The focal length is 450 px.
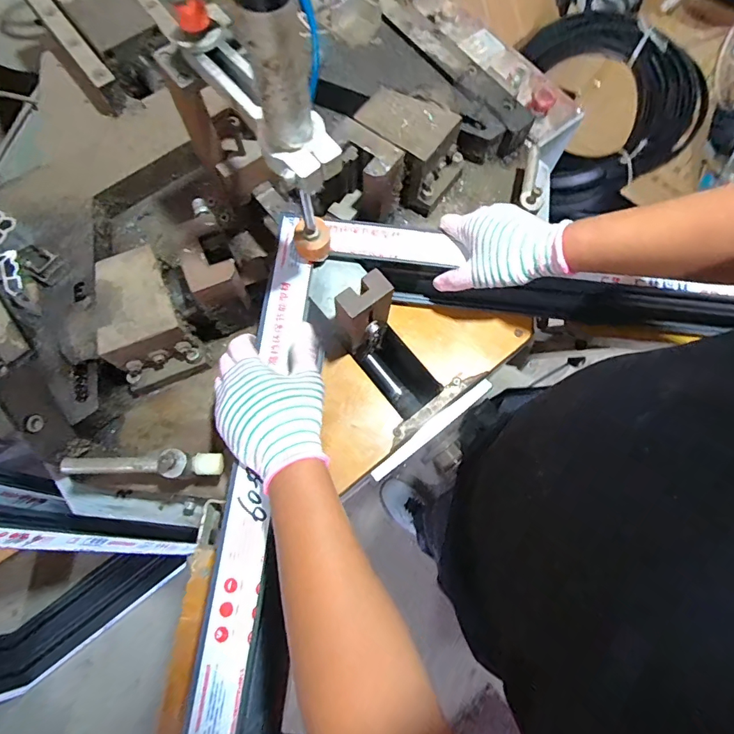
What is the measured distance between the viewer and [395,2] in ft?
2.086

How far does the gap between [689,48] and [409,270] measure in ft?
4.812

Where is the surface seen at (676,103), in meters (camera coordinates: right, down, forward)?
(0.941, -0.802, 1.360)

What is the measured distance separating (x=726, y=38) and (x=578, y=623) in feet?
5.575

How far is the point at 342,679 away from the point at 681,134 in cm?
173.6

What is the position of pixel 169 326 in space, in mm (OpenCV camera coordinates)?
(-206, -42, 466)

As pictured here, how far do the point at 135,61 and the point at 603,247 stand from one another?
25.96 inches

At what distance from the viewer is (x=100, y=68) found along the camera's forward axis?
60.8 centimetres

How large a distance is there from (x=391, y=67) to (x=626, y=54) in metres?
1.191

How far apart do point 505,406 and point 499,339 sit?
0.380 ft

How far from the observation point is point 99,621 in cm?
133.5

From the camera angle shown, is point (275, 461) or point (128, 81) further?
point (128, 81)

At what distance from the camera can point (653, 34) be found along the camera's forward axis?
4.295 ft

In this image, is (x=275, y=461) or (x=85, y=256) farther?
(x=85, y=256)

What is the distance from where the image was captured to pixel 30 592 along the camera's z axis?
130.1 centimetres

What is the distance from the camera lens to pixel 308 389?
0.437 m

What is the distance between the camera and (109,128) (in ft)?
2.056

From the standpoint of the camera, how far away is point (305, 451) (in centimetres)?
40.0

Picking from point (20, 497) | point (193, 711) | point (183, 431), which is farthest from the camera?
point (20, 497)

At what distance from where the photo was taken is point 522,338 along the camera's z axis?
566 mm

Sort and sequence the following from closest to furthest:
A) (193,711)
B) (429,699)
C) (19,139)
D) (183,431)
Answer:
(429,699) → (193,711) → (183,431) → (19,139)

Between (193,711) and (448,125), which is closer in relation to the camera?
(193,711)

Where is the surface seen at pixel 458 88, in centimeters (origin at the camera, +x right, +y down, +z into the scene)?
(12.6, -38.3, 61.6)
